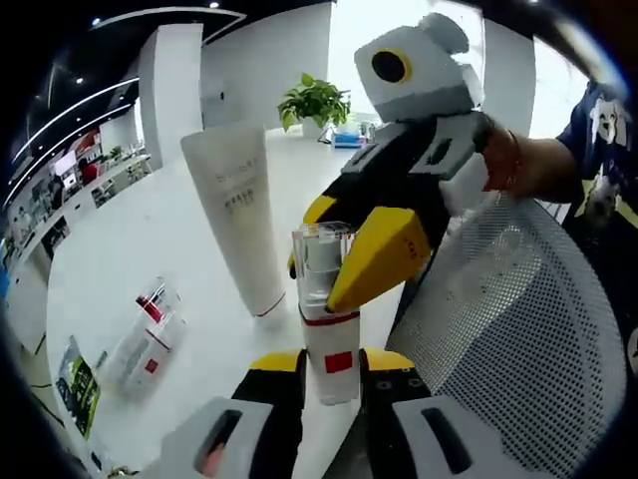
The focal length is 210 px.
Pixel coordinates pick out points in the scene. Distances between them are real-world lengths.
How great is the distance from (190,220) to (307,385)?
38.1cm

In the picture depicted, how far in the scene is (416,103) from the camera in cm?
9.8

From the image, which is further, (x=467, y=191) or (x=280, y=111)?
(x=280, y=111)

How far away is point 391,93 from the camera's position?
10.3 cm

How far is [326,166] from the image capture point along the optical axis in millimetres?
608

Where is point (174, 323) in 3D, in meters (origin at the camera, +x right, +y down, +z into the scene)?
(-0.174, 0.081, 0.181)

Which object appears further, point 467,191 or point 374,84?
point 374,84

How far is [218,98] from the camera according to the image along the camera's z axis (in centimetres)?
218.3

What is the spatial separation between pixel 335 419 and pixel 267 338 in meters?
0.104

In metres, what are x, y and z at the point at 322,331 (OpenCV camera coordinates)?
(-0.003, 0.038, 0.096)

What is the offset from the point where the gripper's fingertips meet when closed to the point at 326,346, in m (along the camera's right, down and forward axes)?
(0.001, -0.003, -0.026)

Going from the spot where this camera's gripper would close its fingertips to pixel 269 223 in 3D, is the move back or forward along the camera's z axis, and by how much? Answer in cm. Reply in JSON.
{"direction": "forward", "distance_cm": 2.5}

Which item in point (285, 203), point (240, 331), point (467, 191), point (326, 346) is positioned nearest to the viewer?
point (467, 191)

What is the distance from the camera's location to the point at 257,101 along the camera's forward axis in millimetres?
2124

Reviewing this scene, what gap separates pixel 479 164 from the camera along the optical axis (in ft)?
0.233

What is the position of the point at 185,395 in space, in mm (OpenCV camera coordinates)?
(-138, 138, 131)

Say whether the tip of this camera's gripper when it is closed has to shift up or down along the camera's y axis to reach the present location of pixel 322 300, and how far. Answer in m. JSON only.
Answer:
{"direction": "up", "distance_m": 0.029}

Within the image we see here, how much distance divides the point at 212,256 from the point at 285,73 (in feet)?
8.718

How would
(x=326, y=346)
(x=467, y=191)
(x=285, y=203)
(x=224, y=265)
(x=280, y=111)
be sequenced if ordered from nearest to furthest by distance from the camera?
(x=467, y=191) < (x=326, y=346) < (x=224, y=265) < (x=285, y=203) < (x=280, y=111)

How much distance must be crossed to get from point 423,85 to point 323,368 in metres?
0.170

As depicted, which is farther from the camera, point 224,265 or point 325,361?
point 224,265

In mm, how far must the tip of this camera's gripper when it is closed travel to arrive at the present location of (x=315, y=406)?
84

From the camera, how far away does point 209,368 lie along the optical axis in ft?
0.524

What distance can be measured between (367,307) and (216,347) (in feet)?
0.557

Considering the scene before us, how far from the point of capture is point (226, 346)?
0.596 ft

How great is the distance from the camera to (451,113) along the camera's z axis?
0.088 m

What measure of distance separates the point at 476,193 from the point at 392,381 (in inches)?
3.52
